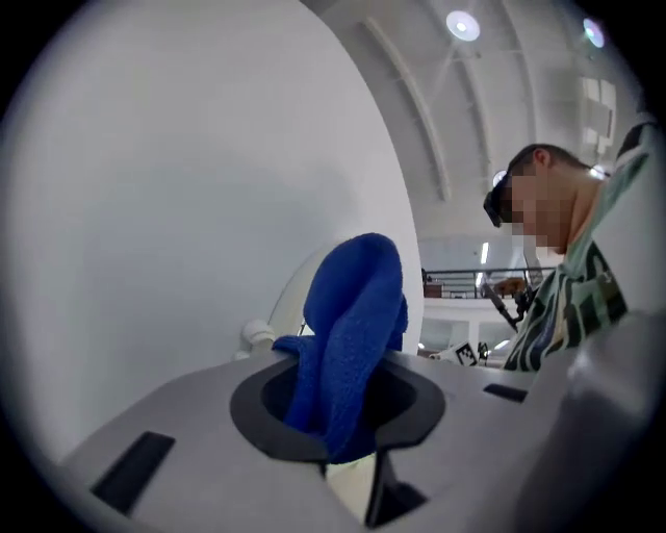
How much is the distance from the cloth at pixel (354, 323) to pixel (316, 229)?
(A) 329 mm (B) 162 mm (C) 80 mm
A
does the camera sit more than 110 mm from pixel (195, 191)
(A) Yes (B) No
A
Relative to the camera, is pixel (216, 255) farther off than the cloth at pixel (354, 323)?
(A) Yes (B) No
A
